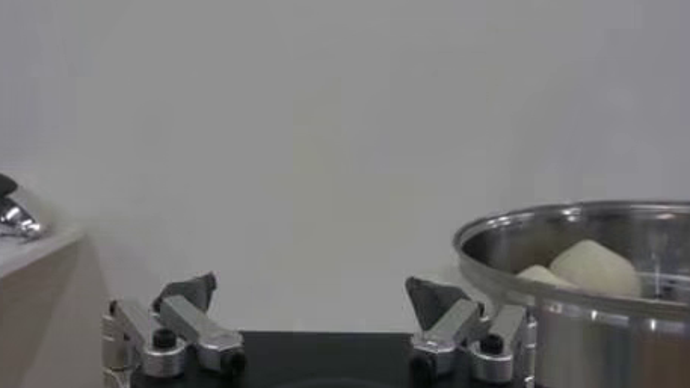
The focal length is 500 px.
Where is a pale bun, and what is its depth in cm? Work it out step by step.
Pixel: (597, 266)
Endpoints: (562, 253), (641, 292)
Span in pixels = √((641 - 562)² + (292 - 253)²) = 88 px
Actual span ≈ 7.7 cm
Distance = focal length · actual span / span in pixels = 500 · 7.7 / 88 = 43.8 cm
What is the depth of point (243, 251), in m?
0.76
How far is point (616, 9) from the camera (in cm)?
67.9
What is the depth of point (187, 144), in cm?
76.1
